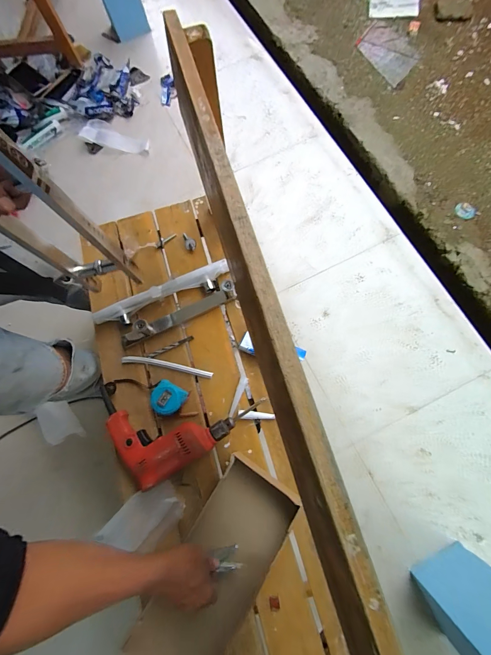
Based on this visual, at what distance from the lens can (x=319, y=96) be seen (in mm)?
1559

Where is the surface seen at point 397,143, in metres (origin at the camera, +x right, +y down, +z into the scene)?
(0.757, -0.914, 1.459)

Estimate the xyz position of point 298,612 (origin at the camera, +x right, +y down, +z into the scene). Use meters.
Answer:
(0.099, 0.529, 0.545)

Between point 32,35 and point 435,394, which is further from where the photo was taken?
point 32,35

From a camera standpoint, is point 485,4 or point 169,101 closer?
point 169,101

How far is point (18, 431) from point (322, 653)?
116.0cm

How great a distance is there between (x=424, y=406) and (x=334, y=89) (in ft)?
5.352

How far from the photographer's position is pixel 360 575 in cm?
22.7

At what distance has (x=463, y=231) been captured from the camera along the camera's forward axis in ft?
4.317

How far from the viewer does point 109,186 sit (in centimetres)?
140.0

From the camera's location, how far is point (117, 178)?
4.564ft

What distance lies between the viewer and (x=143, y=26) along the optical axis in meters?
1.498

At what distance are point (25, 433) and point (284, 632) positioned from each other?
1078 mm

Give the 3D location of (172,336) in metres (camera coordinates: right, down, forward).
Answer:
(-0.169, 0.022, 0.675)

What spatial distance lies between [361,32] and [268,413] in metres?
2.288

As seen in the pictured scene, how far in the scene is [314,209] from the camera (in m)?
1.228

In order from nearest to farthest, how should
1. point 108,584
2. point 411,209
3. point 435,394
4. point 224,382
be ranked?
point 108,584
point 224,382
point 435,394
point 411,209

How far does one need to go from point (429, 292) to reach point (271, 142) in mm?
936

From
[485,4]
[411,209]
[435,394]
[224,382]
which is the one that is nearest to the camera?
[224,382]

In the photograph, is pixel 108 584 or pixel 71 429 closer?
pixel 108 584

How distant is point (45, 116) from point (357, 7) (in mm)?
1841

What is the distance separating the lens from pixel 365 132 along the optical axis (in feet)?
4.899

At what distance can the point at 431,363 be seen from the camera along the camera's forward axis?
1.037 meters
